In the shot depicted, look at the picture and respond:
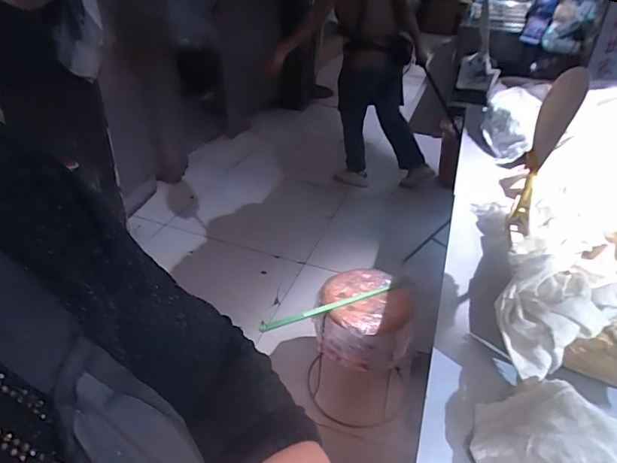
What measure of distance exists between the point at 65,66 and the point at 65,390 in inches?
67.02

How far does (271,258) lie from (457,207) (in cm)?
153.6

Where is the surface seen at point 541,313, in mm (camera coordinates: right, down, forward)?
(307, 109, 591)

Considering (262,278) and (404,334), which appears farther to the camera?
(262,278)

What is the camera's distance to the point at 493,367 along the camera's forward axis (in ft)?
2.328

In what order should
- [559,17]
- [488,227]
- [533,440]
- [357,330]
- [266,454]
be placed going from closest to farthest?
[266,454]
[533,440]
[488,227]
[357,330]
[559,17]

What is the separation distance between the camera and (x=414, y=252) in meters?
2.582

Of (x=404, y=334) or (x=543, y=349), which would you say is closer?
(x=543, y=349)

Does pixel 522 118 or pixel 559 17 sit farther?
pixel 559 17

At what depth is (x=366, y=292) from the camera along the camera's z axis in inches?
58.58

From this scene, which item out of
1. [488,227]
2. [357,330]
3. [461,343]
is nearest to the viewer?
[461,343]

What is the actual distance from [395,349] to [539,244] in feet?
2.644

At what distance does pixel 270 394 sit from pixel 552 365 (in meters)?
0.481

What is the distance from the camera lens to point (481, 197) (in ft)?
3.633

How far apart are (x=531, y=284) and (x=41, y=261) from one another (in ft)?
2.061

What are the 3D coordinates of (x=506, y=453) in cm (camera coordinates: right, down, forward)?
(24.0, 26.9, 54.2)

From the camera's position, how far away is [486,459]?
0.560 metres

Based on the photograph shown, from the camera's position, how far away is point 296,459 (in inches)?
11.40

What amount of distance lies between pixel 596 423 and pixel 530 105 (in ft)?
2.975

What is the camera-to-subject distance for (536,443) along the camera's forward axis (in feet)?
1.711

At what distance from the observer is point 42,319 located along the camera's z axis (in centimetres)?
15.8

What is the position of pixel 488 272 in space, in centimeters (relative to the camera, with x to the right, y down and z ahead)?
(48.5, 11.0, 120.6)

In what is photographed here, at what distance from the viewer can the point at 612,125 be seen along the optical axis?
43.13 inches
